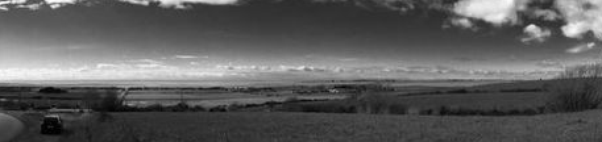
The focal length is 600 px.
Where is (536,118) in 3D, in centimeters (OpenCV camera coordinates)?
(1696, 359, 4617)

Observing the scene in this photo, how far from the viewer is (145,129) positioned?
37.6 metres

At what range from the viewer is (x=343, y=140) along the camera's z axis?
976 inches

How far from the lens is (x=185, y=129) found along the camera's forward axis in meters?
36.4

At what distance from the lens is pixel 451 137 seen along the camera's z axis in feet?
81.6

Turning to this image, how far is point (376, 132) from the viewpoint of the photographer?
29265 mm

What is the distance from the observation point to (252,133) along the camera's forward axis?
1244 inches

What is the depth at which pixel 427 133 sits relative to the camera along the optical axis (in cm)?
2756

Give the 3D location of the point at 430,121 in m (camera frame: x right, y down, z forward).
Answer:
(8.53, 3.49, 41.83)

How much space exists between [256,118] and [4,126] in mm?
26695

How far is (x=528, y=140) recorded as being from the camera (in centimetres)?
2244

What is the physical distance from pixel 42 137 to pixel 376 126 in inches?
1031

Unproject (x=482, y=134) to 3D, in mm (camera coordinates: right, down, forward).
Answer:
(7576, 2756, 26509)

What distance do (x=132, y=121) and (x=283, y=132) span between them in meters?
22.8

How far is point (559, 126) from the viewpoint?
103ft
